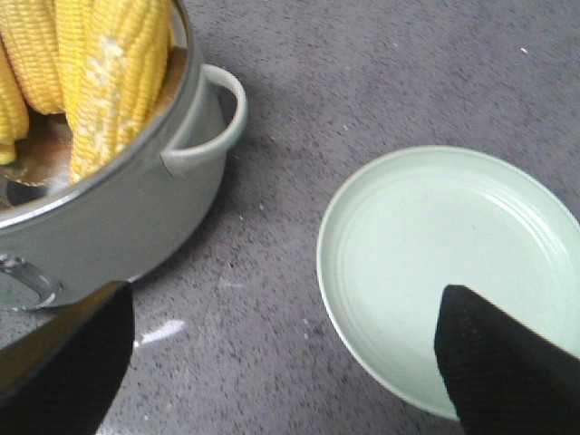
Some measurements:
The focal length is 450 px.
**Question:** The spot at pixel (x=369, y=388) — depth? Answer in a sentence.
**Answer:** The camera sees the spot at pixel (x=369, y=388) at a depth of 12.2 inches.

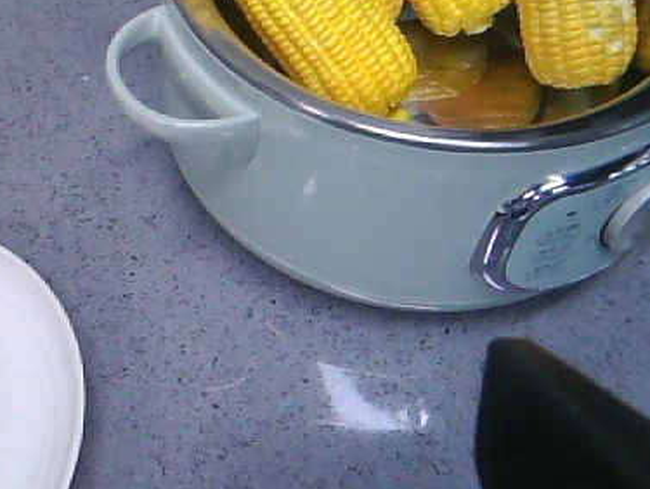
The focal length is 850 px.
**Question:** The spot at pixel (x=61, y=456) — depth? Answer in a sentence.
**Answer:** The camera sees the spot at pixel (x=61, y=456) at a depth of 13.5 inches.

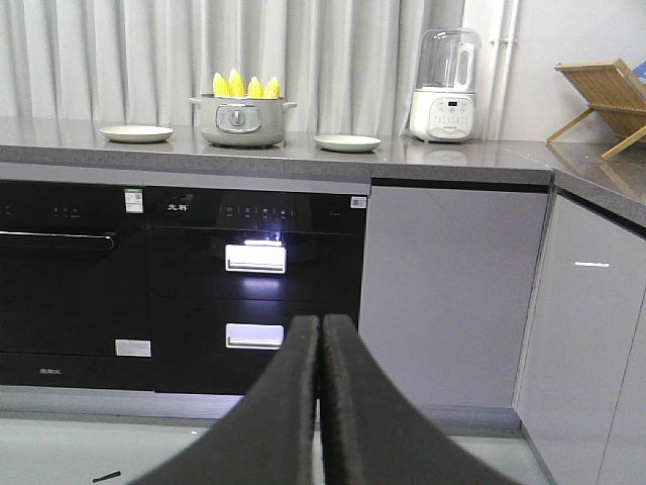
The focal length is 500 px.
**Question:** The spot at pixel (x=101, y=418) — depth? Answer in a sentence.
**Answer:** The camera sees the spot at pixel (x=101, y=418) at a depth of 59.9 inches.

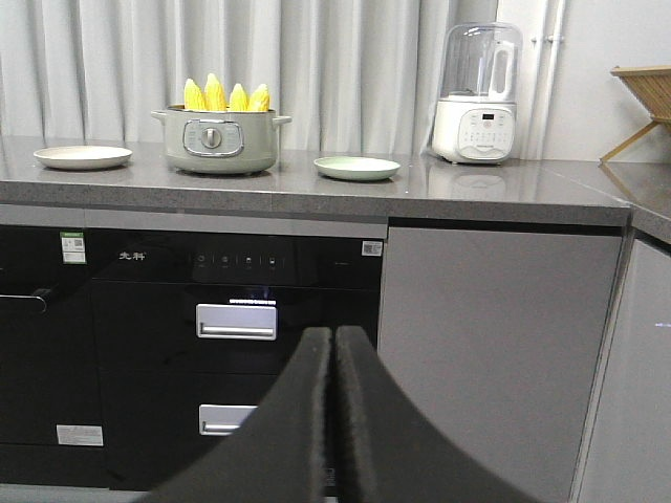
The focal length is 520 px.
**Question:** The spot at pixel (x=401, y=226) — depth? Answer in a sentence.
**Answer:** The camera sees the spot at pixel (x=401, y=226) at a depth of 40.3 inches.

